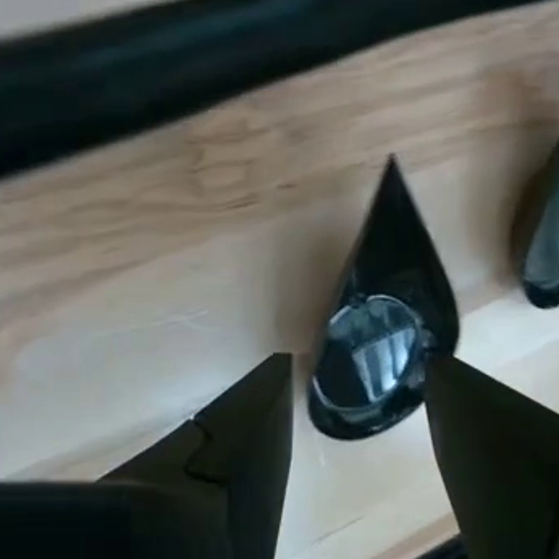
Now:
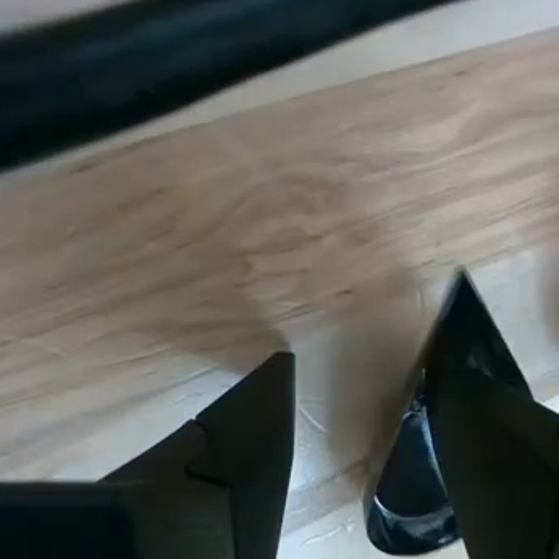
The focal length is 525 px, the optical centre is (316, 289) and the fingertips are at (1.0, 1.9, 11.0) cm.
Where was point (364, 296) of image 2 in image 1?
[304, 190]
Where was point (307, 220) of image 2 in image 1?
[252, 116]
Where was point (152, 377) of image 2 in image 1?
[113, 254]
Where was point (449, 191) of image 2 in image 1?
[377, 98]
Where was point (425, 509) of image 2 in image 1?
[360, 401]
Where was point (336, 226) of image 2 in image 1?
[278, 123]
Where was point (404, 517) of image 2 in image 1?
[342, 408]
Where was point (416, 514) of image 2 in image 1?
[352, 405]
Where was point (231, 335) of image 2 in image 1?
[185, 218]
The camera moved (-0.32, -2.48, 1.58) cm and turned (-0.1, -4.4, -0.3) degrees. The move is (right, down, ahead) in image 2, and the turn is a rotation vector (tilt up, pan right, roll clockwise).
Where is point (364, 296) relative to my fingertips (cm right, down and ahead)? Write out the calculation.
Match in image 1: (304, 190)
Lens distortion: small
Without the rotation = (304, 190) rotated by (0.1, 4.4, 0.3) degrees = (345, 189)
Shift in y = 189 - 296 = -107 px
Pixels from centre = 189 - 289 = -100 px
Depth = (focal length * move down - pixels from centre * move ahead) / shift = (525 * (-2.48) - (-100) * 1.58) / (-107) = (-1302 - (-158)) / (-107) = -1144 / (-107) = 10.7 cm
Right of the camera = (x - centre x) * depth / focal length = (364 - 316) * 10.7 / 525 = 1.0 cm
Down from the camera = (y - centre y) * depth / focal length = (296 - 289) * 10.7 / 525 = 0.1 cm
From the fingertips = (right, down, depth) - fingertips = (1.0, 0.1, 10.7) - (1.0, 1.9, 11.0) = (0.0, -1.8, -0.3) cm
Between the fingers? maybe
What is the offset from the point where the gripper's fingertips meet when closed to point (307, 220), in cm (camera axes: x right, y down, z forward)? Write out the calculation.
Match in image 1: (252, 116)
Lens distortion: small
Without the rotation = (252, 116) rotated by (0.1, 4.4, 0.3) degrees = (293, 116)
Shift in y = 116 - 220 = -104 px
Pixels from centre = 116 - 289 = -173 px
Depth = (focal length * move down - pixels from centre * move ahead) / shift = (525 * (-2.48) - (-173) * 1.58) / (-104) = (-1302 - (-273.34)) / (-104) = -1028.66 / (-104) = 9.9 cm
Right of the camera = (x - centre x) * depth / focal length = (307 - 316) * 9.9 / 525 = -0.2 cm
Down from the camera = (y - centre y) * depth / focal length = (220 - 289) * 9.9 / 525 = -1.3 cm
From the fingertips = (right, down, depth) - fingertips = (-0.2, -1.3, 9.9) - (1.0, 1.9, 11.0) = (-1.2, -3.2, -1.1) cm
Between the fingers? no
